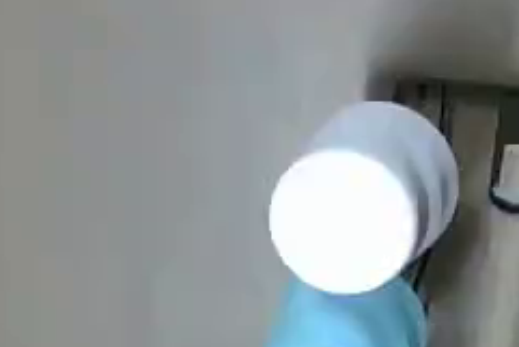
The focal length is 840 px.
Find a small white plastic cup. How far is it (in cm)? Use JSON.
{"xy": [365, 203], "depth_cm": 30.9}
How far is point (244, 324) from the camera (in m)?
0.514
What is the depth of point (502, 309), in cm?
29.0
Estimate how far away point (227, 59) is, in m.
0.479
